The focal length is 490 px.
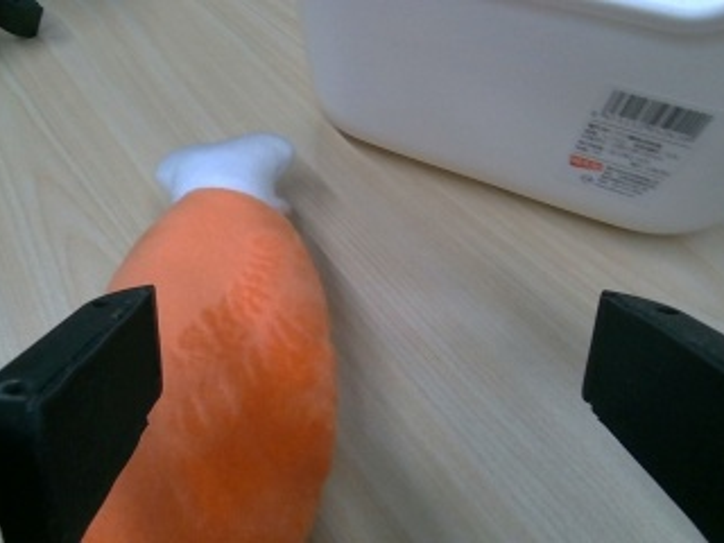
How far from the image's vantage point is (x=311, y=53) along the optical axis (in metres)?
0.180

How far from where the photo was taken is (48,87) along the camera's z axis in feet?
0.776

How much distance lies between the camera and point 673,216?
16.6 cm

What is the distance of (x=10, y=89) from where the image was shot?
23.6 centimetres

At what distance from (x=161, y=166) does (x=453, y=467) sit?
145mm

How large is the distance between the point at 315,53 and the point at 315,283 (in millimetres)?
88

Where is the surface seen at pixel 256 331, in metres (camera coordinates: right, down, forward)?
(-0.027, 0.015, 0.123)

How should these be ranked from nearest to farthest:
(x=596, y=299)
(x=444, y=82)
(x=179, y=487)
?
(x=179, y=487) → (x=444, y=82) → (x=596, y=299)

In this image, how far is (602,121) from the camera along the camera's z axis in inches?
5.70

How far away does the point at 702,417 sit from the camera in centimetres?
7.1

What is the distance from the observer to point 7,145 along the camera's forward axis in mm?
218

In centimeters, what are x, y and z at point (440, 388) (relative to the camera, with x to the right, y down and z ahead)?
(2.5, 3.8, 16.3)

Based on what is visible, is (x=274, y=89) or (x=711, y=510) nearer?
(x=711, y=510)

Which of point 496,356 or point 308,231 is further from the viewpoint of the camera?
point 308,231

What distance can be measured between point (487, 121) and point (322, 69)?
64mm

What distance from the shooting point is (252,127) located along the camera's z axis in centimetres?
22.0

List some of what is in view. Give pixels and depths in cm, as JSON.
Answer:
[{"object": "drumstick", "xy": [240, 340], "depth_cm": 12.1}, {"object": "white bin", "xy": [526, 102], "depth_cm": 15.0}]
